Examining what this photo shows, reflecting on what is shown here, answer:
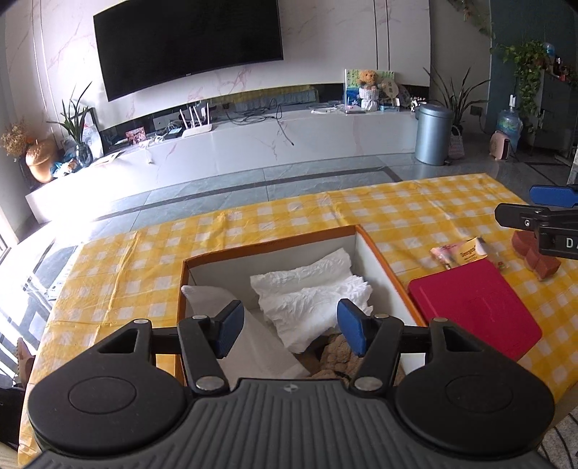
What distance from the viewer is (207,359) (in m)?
0.070

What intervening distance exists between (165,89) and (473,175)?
1738 mm

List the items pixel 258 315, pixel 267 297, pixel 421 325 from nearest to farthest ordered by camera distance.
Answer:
pixel 421 325, pixel 267 297, pixel 258 315

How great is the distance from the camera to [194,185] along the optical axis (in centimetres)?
155.8

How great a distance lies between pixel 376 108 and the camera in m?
1.576

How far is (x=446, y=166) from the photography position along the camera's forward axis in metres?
1.519

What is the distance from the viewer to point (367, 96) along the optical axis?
1.536m

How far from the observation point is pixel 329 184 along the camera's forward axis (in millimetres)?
1417

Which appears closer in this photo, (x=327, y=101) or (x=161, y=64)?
(x=161, y=64)

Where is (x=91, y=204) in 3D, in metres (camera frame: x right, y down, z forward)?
(-1.411, -0.269, 1.539)

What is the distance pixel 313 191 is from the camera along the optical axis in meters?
1.368

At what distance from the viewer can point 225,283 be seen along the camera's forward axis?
1.037 ft

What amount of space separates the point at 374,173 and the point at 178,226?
1251 millimetres

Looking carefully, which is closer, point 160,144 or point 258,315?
point 258,315

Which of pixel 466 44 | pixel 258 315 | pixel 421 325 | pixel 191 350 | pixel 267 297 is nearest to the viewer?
pixel 191 350

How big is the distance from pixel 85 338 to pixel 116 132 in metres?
1.775

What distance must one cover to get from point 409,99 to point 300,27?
90.9 cm

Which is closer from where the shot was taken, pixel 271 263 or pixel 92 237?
pixel 271 263

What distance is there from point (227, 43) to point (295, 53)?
0.438 m

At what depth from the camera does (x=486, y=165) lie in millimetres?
1549

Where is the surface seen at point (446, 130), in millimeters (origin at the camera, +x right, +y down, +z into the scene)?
(984, -702, 1395)

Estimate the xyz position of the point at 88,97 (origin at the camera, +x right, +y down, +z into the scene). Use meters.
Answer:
(-1.400, -1.002, 1.280)

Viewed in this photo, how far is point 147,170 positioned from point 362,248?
1622 millimetres
